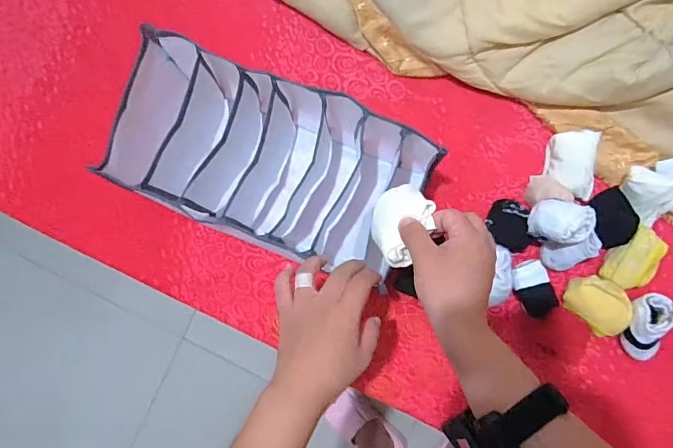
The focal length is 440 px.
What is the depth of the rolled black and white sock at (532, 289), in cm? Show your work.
Opposite edges: (523, 261), (544, 317)
True span ≈ 7.2 cm
Span in the image = sqrt((544 - 523)^2 + (317 - 261)^2) = 60 px
Depth = focal length * true span / span in the image = 440 * 7.2 / 60 = 52.8 cm
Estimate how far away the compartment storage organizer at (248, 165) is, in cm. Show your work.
Opposite edges: (133, 67), (427, 183)
True span ≈ 39.0 cm
Span in the image = sqrt((427 - 133)^2 + (183 - 67)^2) = 316 px
Depth = focal length * true span / span in the image = 440 * 39.0 / 316 = 54.3 cm
